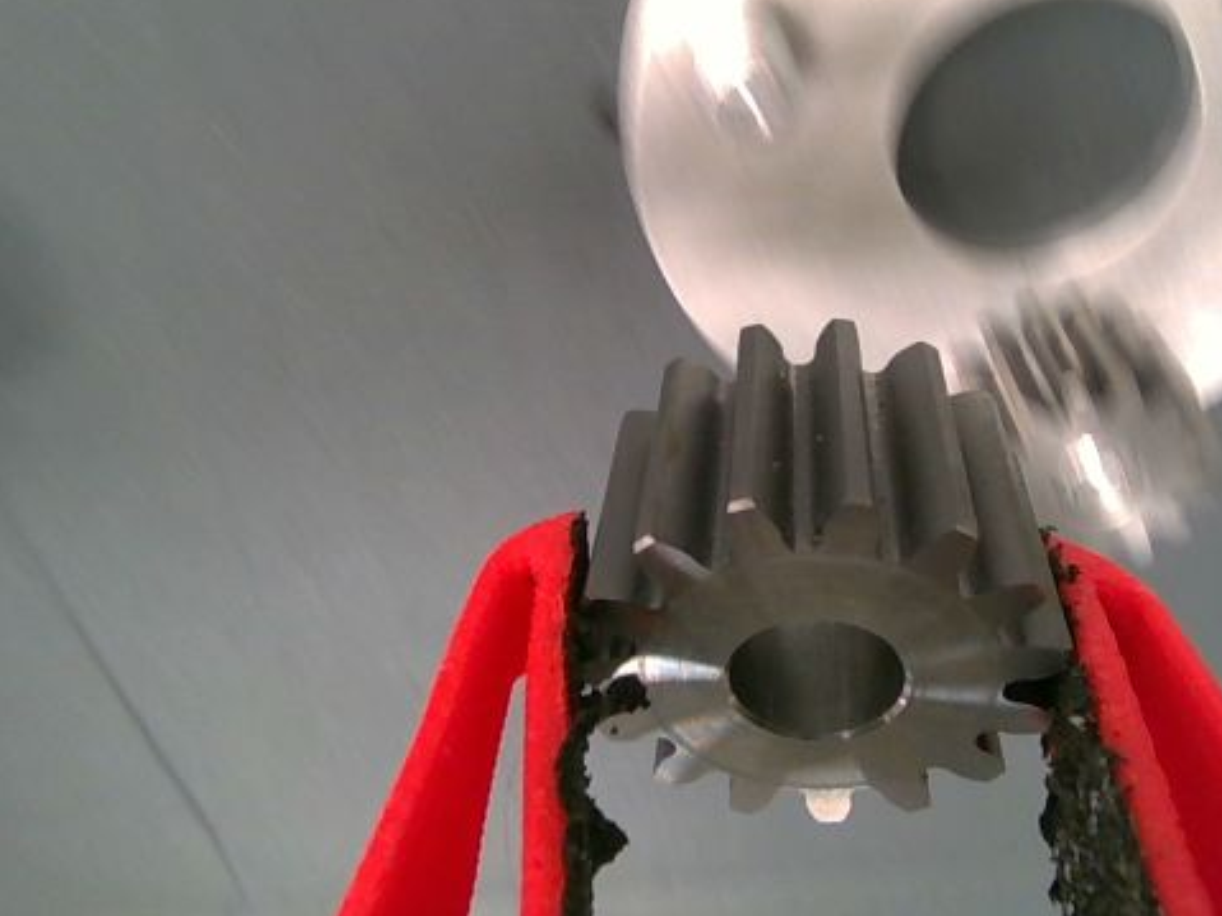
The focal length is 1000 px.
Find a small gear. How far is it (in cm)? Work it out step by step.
Position in the image: (820, 595)
Edge pixels: (591, 600), (1039, 542)
Size in pixels = √((1039 - 591)² + (600 - 542)²) = 452 px
True size ≈ 3.6 cm
Distance = focal length · true size / size in pixels = 1000 · 3.6 / 452 = 8.0 cm
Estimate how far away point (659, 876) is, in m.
0.308
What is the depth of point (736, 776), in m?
0.091
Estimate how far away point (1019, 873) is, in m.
0.312
